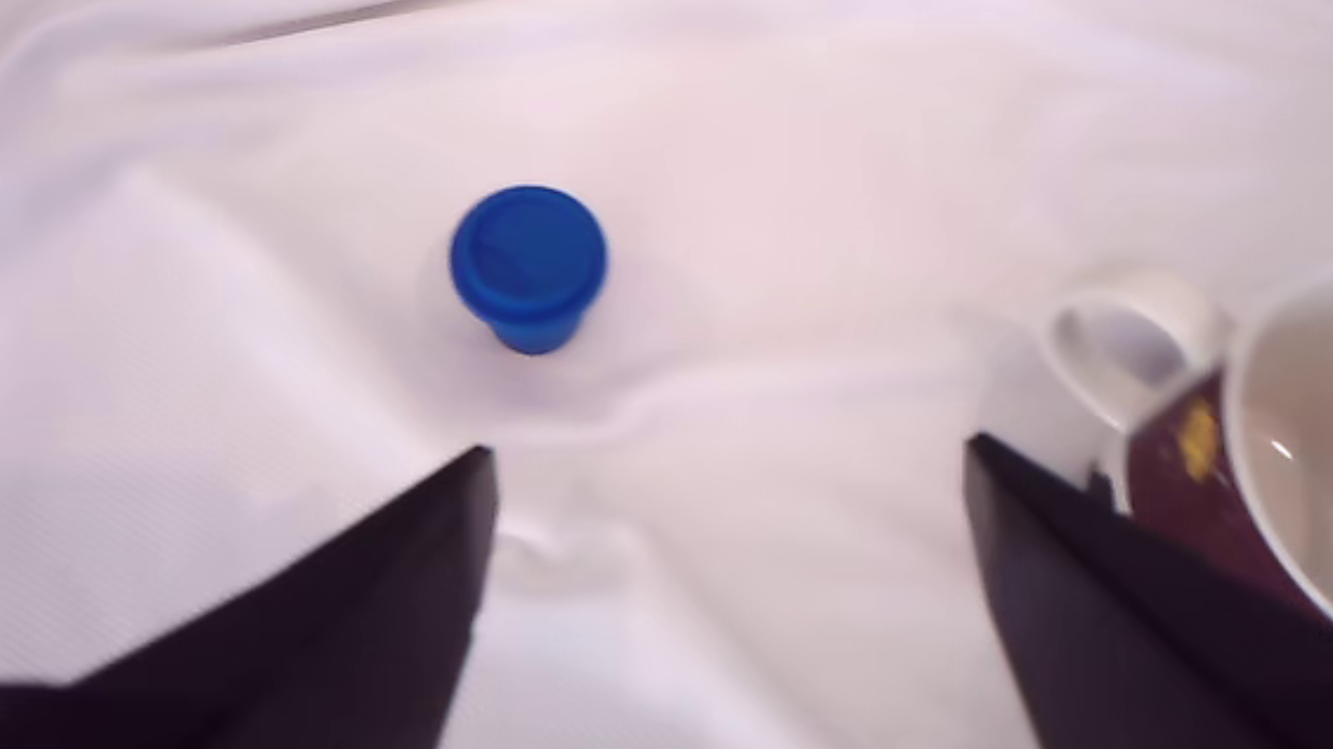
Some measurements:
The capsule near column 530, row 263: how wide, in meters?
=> about 0.040 meters
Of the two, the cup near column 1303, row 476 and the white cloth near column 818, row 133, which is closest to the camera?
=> the cup
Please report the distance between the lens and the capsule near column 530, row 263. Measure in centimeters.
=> about 26.8 centimeters
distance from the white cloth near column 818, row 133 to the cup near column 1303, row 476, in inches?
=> about 6.3 inches
